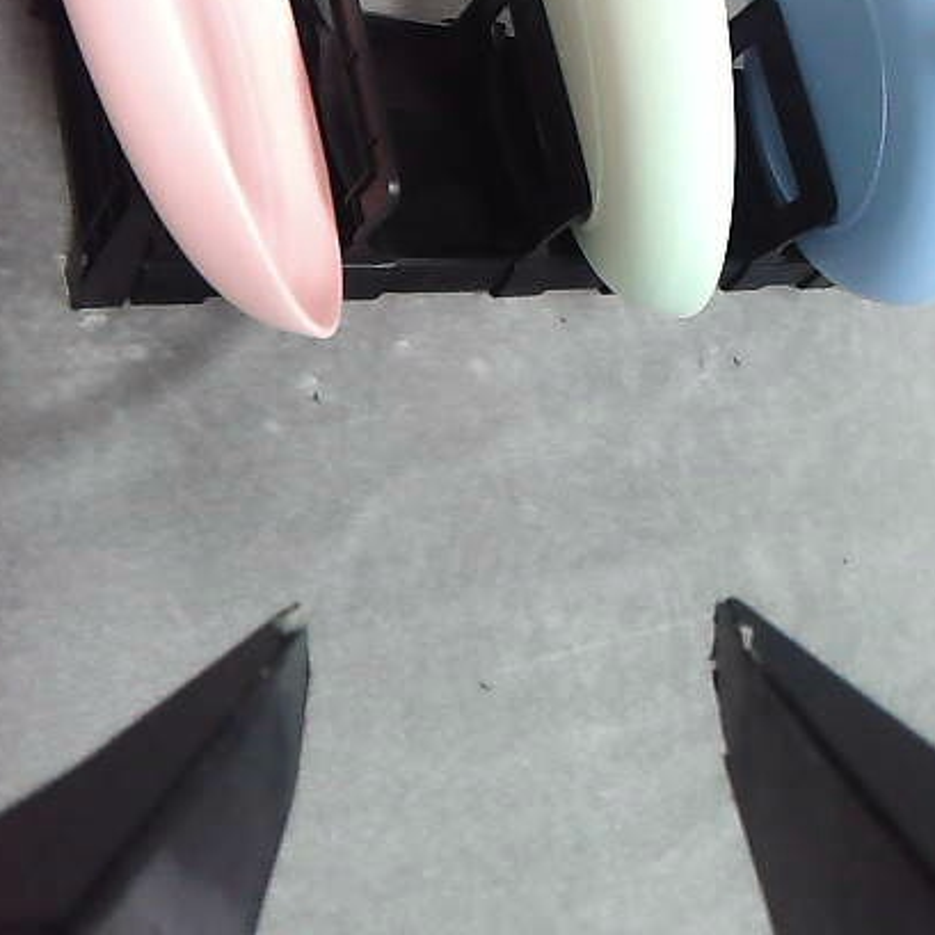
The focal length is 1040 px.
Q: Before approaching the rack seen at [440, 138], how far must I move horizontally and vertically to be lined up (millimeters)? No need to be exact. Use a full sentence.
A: Lining up the fingers on the rack seen at [440, 138] means moving them 31 mm left and 19 mm up.
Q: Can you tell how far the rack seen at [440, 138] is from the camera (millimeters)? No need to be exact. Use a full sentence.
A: The depth at the rack seen at [440, 138] is 418 mm.
